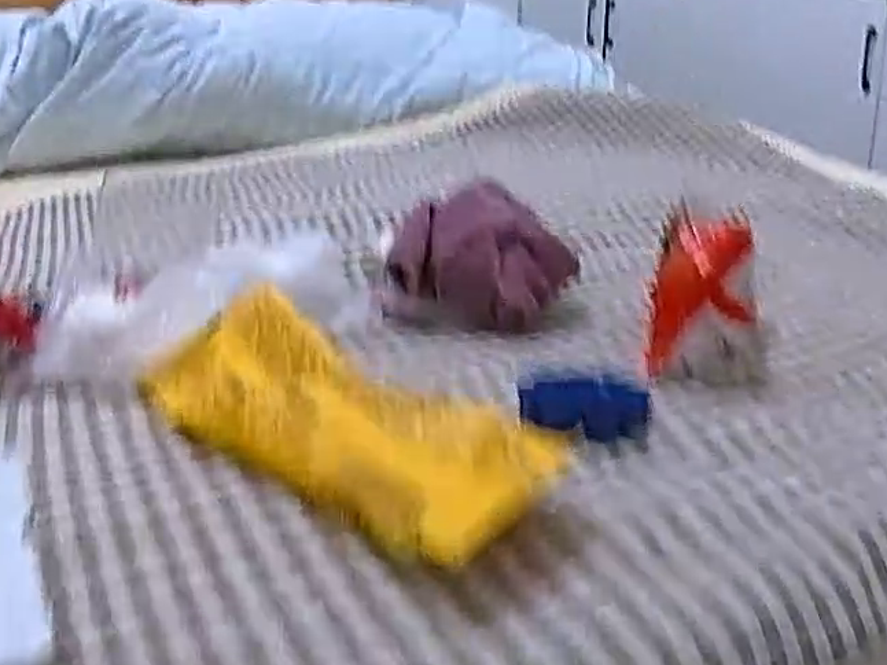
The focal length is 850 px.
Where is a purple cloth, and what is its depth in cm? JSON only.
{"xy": [471, 253], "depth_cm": 43.9}
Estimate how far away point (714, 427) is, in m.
0.352
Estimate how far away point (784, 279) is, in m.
0.560
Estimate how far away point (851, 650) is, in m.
0.265
